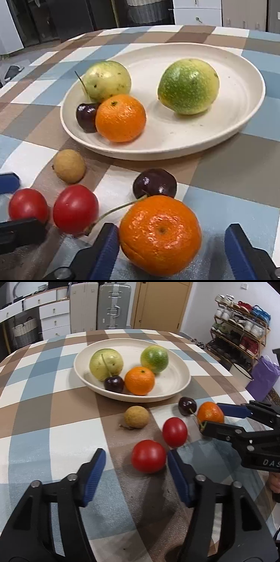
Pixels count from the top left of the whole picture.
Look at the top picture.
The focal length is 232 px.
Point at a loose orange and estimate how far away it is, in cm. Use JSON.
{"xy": [160, 234], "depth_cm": 12.4}
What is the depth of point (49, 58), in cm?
46.8
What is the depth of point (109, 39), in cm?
47.2
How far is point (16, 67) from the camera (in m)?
1.922
